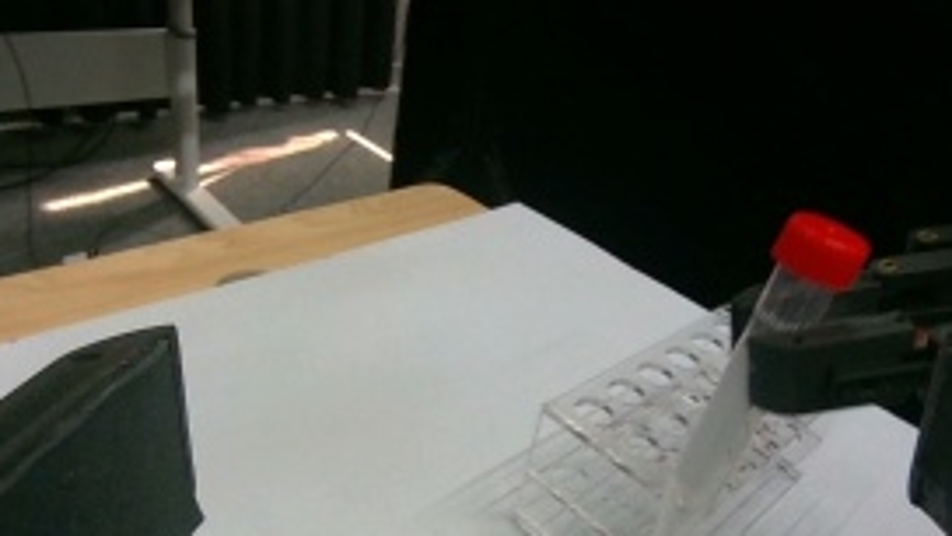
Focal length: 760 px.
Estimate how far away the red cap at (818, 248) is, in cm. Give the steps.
True size ~ 2.1 cm
Edge pixels: (781, 230), (860, 269)
Size in pixels = sqrt((860 - 781)**2 + (269 - 230)**2) = 88 px
Depth = focal length * true size / size in pixels = 760 * 2.1 / 88 = 18.1 cm
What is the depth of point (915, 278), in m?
0.218
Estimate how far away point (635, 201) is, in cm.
129.8
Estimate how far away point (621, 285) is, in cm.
57.2
